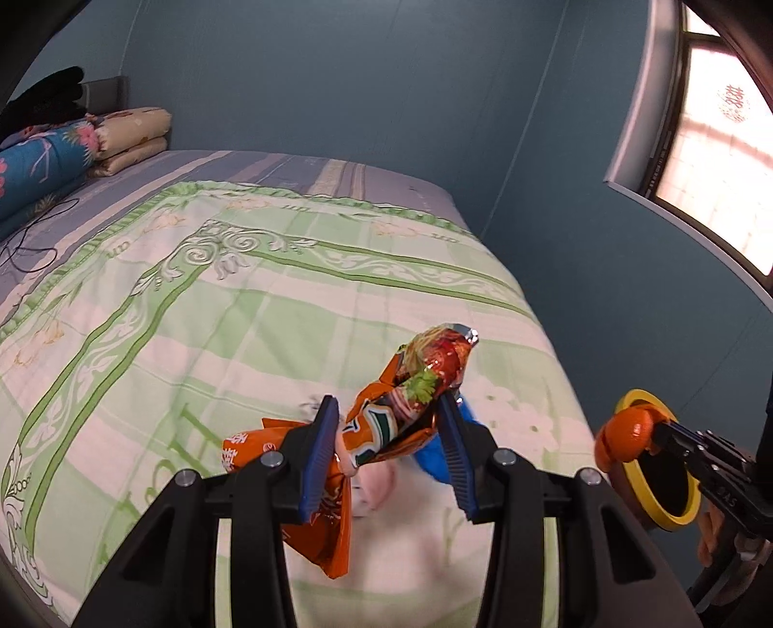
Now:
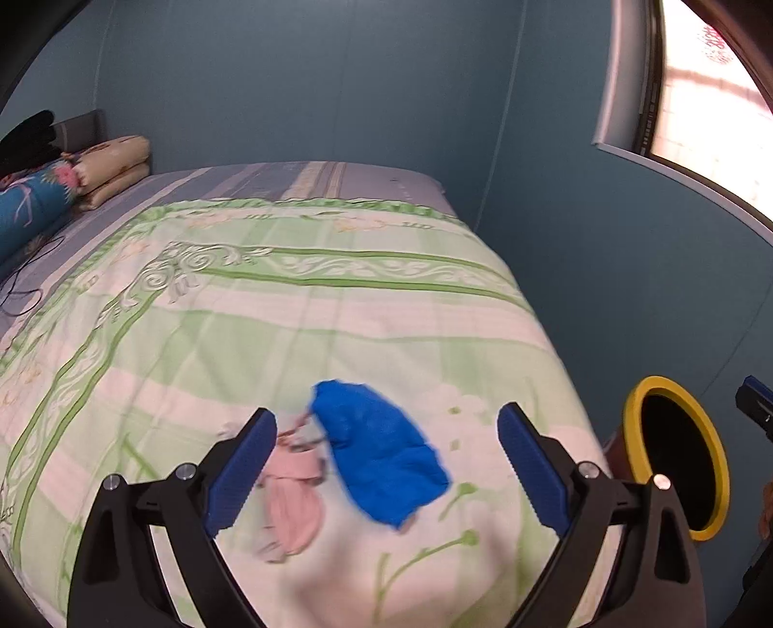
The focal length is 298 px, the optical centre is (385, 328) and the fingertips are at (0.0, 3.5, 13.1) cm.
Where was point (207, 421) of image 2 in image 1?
[279, 395]
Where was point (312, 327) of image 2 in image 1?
[367, 319]
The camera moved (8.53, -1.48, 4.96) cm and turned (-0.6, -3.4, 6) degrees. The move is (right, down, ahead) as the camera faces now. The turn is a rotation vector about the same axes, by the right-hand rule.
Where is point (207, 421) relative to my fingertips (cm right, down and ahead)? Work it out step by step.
Same point in image 1: (279, 395)
Lens distortion: too large to triangulate
Estimated depth ≈ 23.4 cm
Right of the camera ≈ -16.8 cm
Down from the camera ≈ 8.8 cm
From the fingertips = (right, down, depth) − fingertips = (-16.8, 8.8, 23.4) − (0.0, 3.5, 13.1) = (-16.8, 5.3, 10.3) cm
Would closing now pinch that exact spot? no
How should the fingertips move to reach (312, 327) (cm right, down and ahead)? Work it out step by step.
Same point in image 1: (367, 319)
Lens distortion: small
Without the rotation = (367, 319) rotated by (0.6, 3.4, -6) degrees = (384, 317)
Shift in x = 384 − 312 = 72 px
Pixels from centre = 384 − 385 = -1 px
Depth = (focal length × move right − pixels from centre × move ahead) / shift = (298 × 8.53 − (-1) × 4.96) / 72 = (2541.94 − (-4.96)) / 72 = 2546.9 / 72 = 35.4 cm
Right of the camera ≈ -8.9 cm
Down from the camera ≈ -0.1 cm
From the fingertips = (right, down, depth) − fingertips = (-8.9, -0.1, 35.4) − (0.0, 3.5, 13.1) = (-8.9, -3.6, 22.3) cm
Would closing now pinch that exact spot? no
